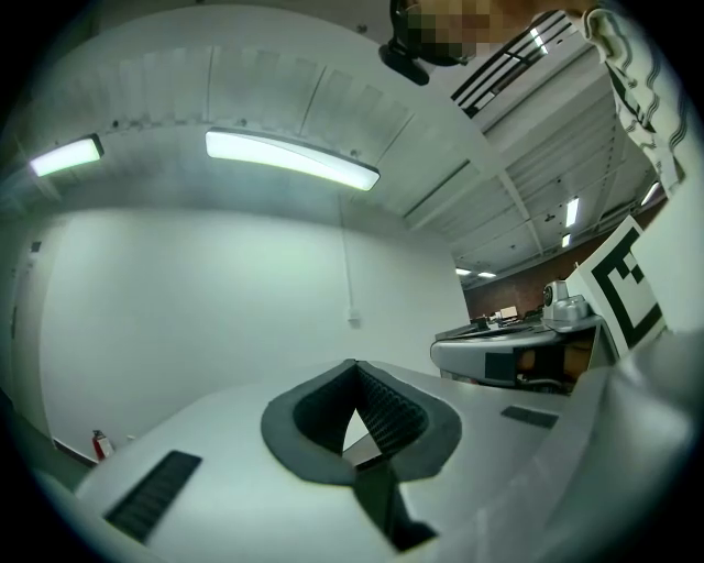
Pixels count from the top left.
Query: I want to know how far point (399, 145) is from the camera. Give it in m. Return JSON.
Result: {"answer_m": 1.18}
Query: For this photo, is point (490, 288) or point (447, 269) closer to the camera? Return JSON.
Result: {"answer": "point (447, 269)"}
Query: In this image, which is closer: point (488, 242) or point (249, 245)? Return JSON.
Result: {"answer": "point (249, 245)"}
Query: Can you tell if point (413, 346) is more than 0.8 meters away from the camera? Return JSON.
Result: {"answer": true}
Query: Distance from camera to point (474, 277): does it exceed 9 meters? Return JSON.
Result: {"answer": false}
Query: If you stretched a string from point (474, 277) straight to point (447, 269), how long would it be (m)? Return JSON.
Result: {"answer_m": 2.92}
